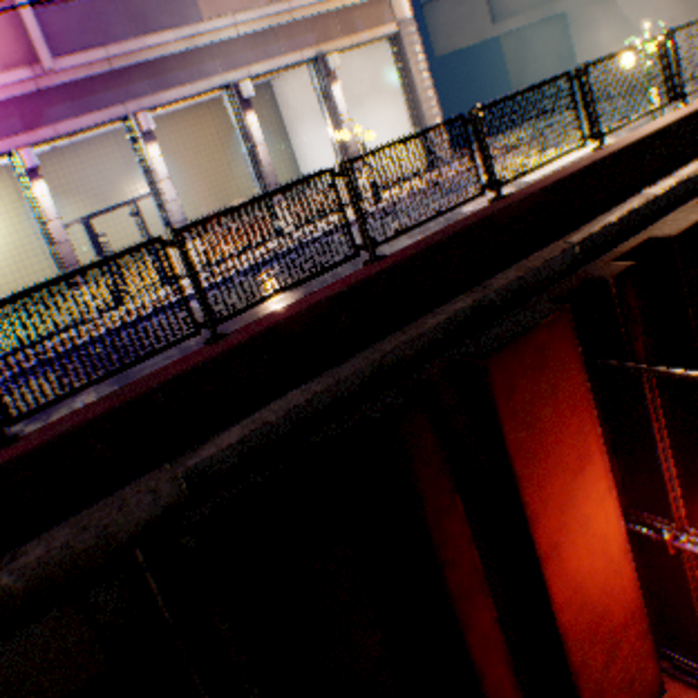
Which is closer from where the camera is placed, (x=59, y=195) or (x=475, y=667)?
(x=475, y=667)

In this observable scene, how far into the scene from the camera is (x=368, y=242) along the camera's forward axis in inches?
344

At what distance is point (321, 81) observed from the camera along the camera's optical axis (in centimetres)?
1981

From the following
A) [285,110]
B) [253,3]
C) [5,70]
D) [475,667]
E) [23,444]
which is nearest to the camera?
[23,444]

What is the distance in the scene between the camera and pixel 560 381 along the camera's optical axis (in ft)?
28.7

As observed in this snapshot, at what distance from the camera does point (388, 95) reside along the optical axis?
2226 centimetres

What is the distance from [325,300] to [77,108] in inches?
443

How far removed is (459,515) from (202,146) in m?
20.8

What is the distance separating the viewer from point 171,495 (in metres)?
6.77

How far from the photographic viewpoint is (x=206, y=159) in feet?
84.1

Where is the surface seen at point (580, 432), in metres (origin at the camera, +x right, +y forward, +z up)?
(2.84, 9.04, -1.00)

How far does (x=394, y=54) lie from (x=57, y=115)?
10.3 m

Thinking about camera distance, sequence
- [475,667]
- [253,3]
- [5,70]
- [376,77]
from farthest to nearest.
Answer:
[376,77], [253,3], [5,70], [475,667]

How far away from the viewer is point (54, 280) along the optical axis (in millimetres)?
6916

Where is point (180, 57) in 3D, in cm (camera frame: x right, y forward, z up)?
(-422, 1721, 730)

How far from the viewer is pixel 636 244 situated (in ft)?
32.5

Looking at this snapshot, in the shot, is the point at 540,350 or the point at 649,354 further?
the point at 649,354

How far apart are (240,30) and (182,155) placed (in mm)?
7990

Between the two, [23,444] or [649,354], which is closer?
[23,444]

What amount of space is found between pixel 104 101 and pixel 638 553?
14.4 m

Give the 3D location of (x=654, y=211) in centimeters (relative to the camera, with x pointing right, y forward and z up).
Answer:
(444, 1053, 205)

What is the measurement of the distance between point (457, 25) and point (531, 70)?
215 inches

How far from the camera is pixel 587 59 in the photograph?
27.8 m
